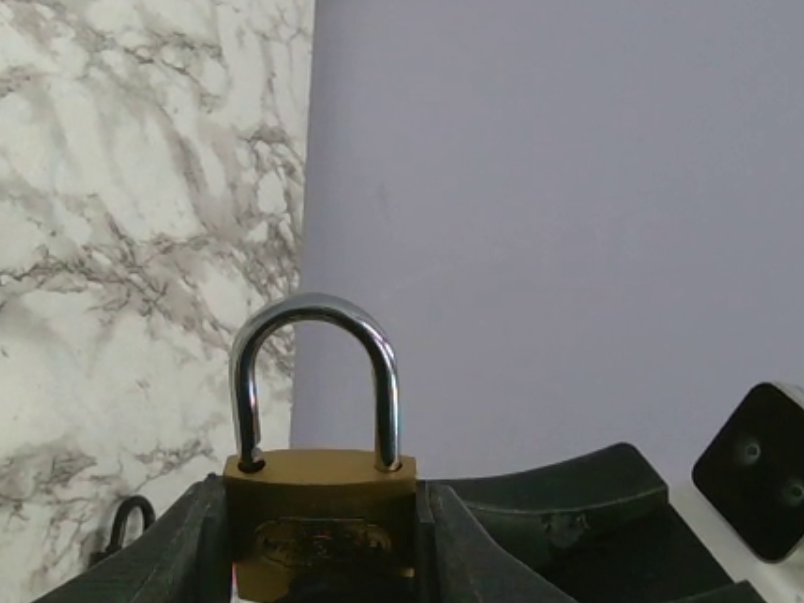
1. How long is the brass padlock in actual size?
5.2 centimeters
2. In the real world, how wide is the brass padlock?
3.0 centimeters
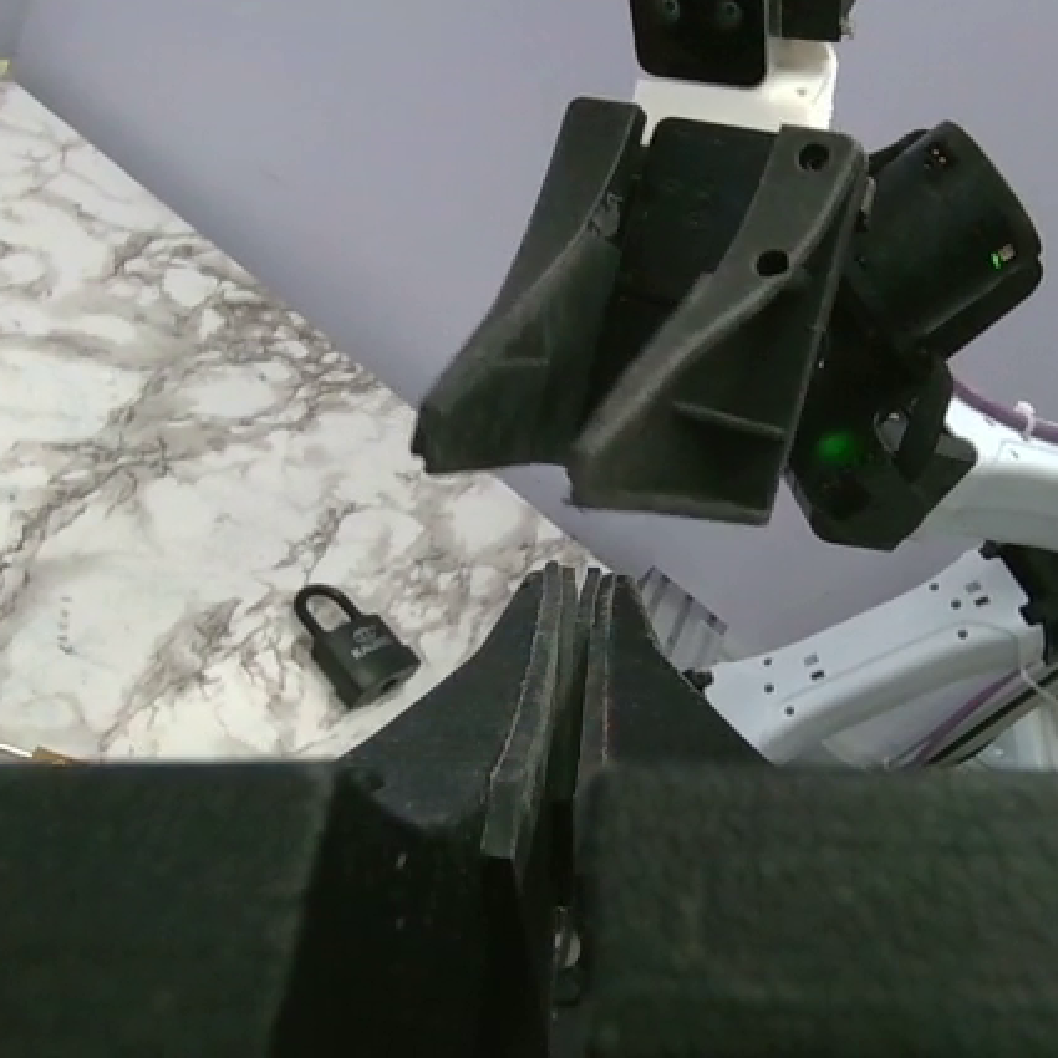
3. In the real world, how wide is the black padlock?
5.0 centimeters
